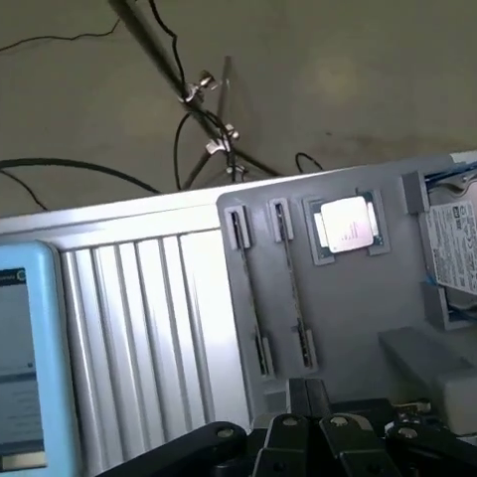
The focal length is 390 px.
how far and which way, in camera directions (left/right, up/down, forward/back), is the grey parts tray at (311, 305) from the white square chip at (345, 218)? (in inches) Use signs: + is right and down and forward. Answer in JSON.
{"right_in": -1, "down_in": 3, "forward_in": 1}

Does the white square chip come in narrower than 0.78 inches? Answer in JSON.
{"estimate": false}

